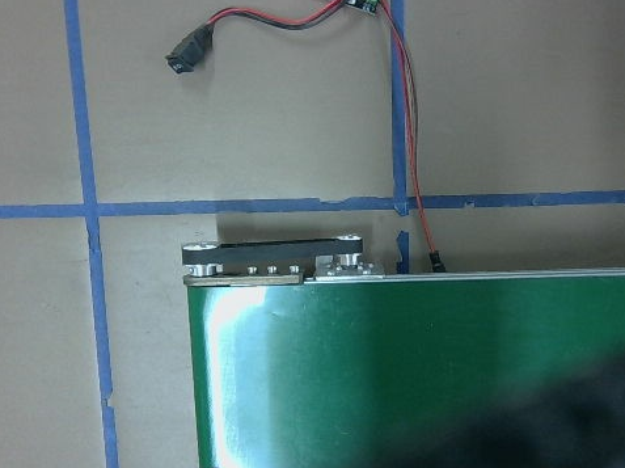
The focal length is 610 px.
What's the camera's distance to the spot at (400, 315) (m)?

The camera is 0.407 m from the spot at (400, 315).

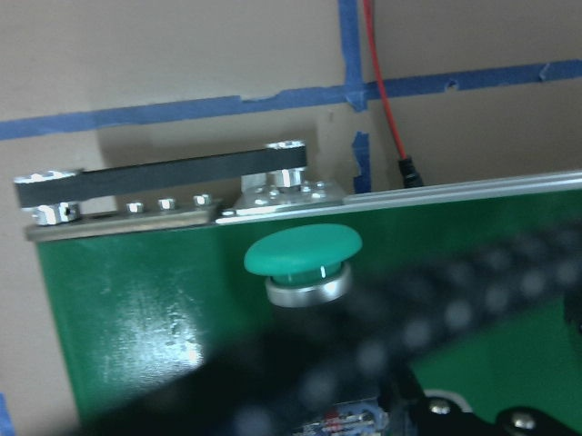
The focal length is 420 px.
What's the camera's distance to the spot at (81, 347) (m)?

The camera is 0.195 m from the spot at (81, 347).

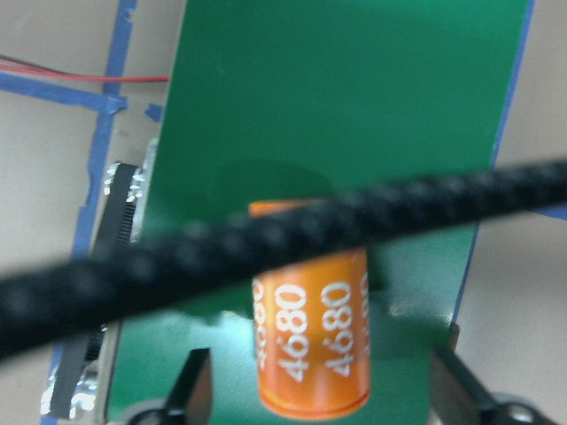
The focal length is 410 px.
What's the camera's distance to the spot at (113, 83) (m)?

The camera is 0.259 m from the spot at (113, 83).

